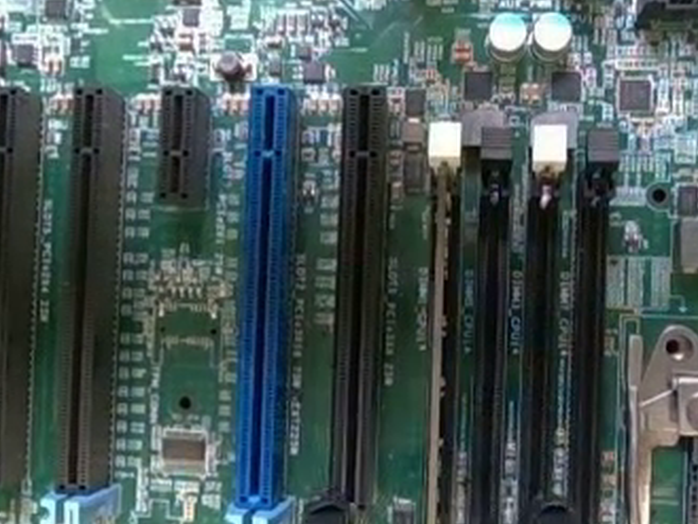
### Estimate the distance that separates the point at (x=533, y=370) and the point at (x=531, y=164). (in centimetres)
4.3 cm

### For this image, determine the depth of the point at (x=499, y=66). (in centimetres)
18.3 cm

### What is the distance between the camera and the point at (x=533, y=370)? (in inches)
6.8 in

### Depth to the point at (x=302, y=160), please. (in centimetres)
18.8 cm

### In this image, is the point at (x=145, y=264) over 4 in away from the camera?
yes

